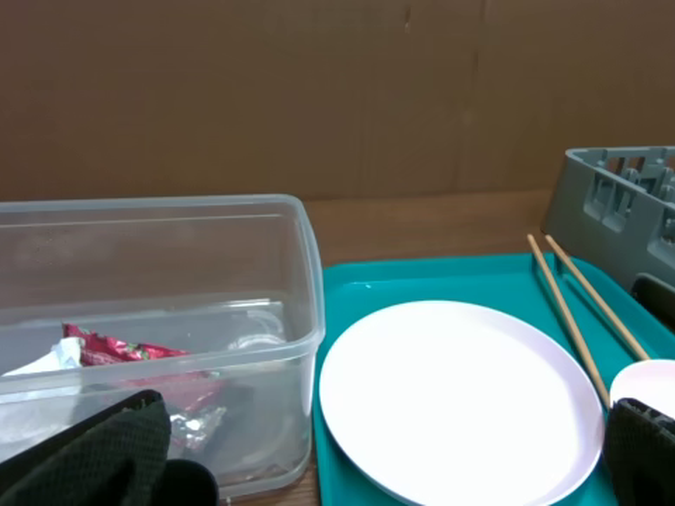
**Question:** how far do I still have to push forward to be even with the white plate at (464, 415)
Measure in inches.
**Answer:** 6.2 inches

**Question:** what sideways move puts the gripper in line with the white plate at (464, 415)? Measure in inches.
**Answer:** right by 2.0 inches

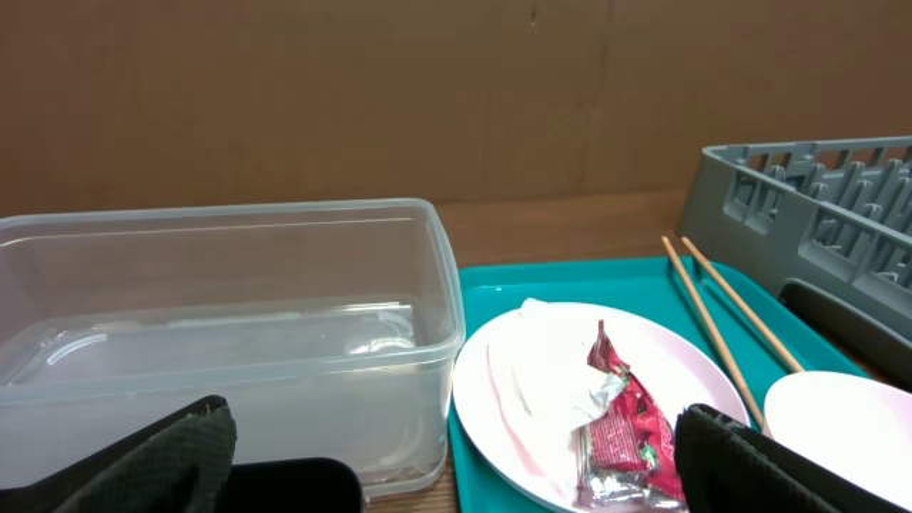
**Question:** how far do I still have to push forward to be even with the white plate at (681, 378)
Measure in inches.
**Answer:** 7.4 inches

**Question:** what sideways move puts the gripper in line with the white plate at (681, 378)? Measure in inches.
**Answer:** right by 6.3 inches

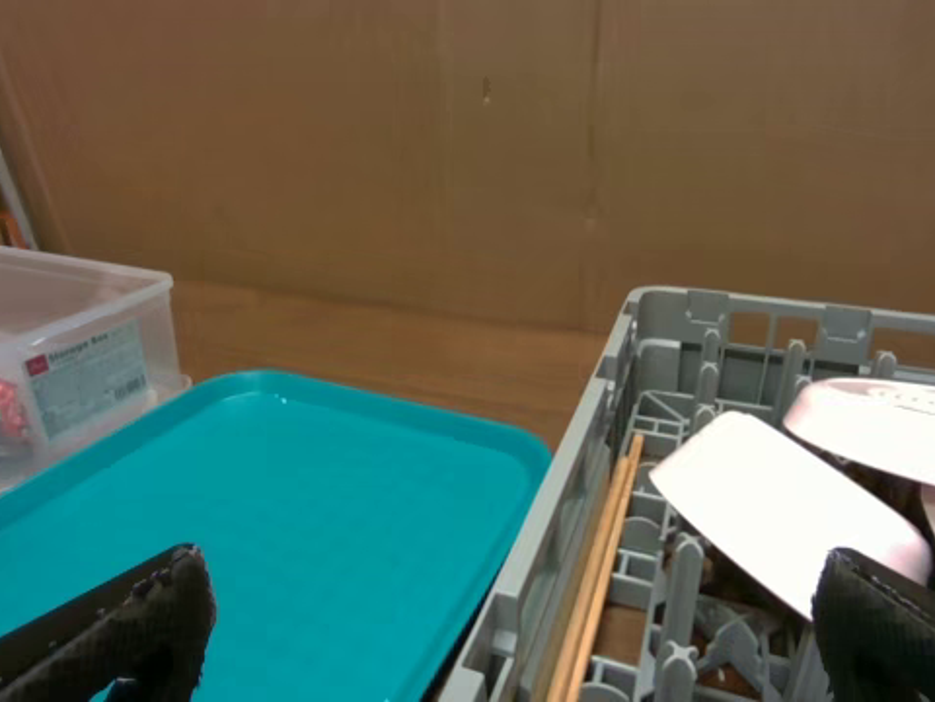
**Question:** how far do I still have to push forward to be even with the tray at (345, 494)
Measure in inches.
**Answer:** 10.4 inches

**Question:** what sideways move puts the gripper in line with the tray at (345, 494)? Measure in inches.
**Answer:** left by 4.3 inches

